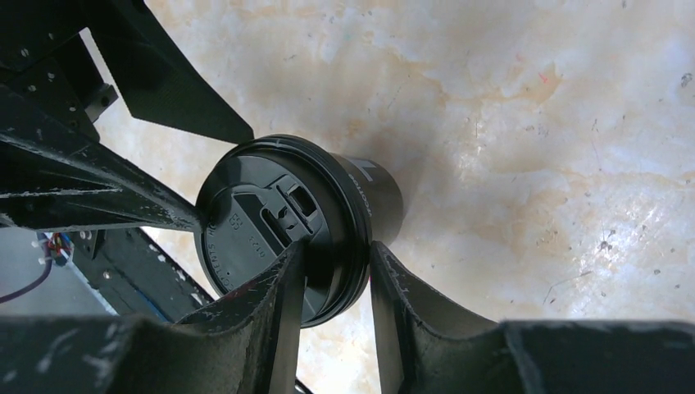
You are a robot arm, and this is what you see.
how far away is the surface at 278,318 from the surface at 120,282
Report lengths in cm. Reply in plain English.
Around 40.4 cm.
The surface at 602,210 to the surface at 537,30, how far? Report lengths in cm. Reply in plain English.
9.9 cm or so.
How far off is the surface at 652,121 from whoever took this picture? Report lengths in cm. Reply in plain English.
That's 16.6 cm.
How far away does the surface at 621,103 sit from the point where this was shot? Report lengths in cm. Reply in plain English.
Looks like 17.1 cm.
